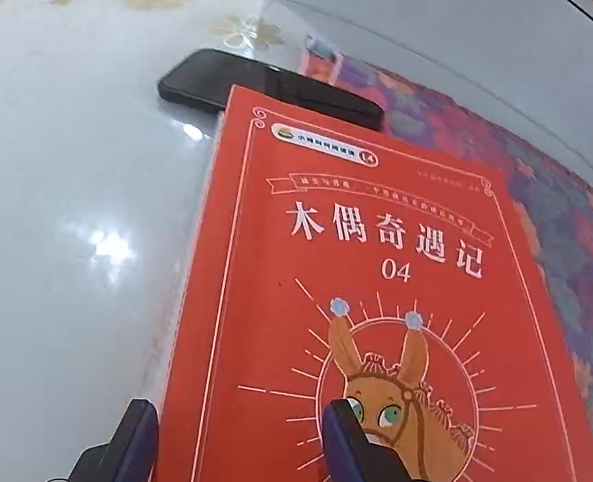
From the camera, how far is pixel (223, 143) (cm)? 18.0 centimeters
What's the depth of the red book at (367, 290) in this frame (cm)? 15.7 centimeters
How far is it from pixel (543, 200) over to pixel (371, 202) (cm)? 26.1 centimeters
